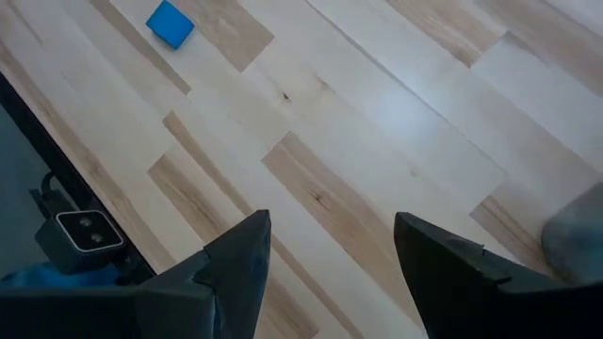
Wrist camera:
fingertip plane to the blue cube @ (170, 23): 0.22 meters.
tool-frame up/down offset to the blue cube @ (170, 23): Up by 0.09 meters.
the blue cube @ (170, 23) left/right of gripper: Left.
